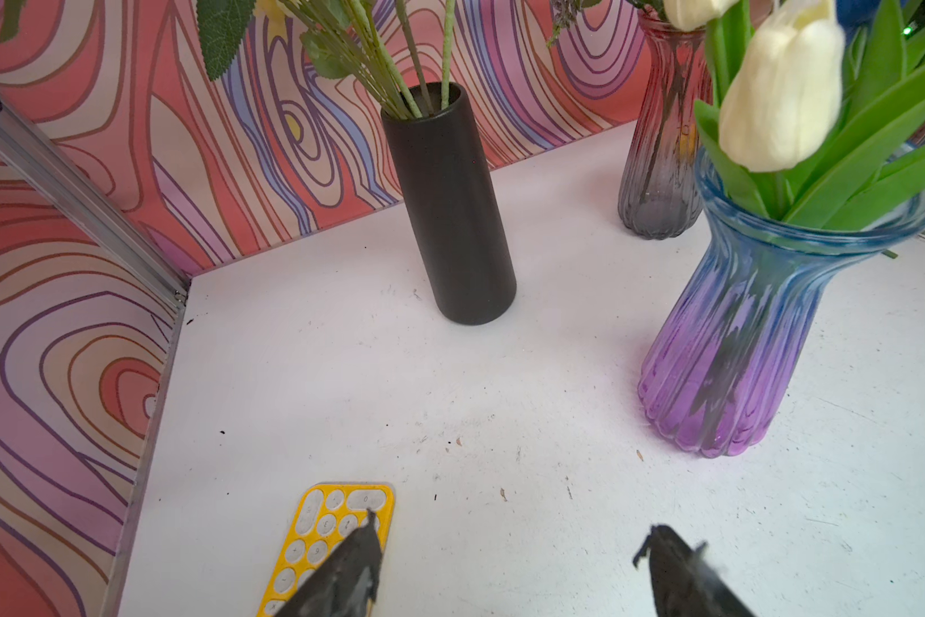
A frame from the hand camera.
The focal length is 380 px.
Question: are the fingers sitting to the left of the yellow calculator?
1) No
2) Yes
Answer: 1) No

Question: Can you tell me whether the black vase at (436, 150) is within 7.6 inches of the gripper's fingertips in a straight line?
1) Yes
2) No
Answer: 2) No

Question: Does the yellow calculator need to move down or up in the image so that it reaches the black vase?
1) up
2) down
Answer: 1) up

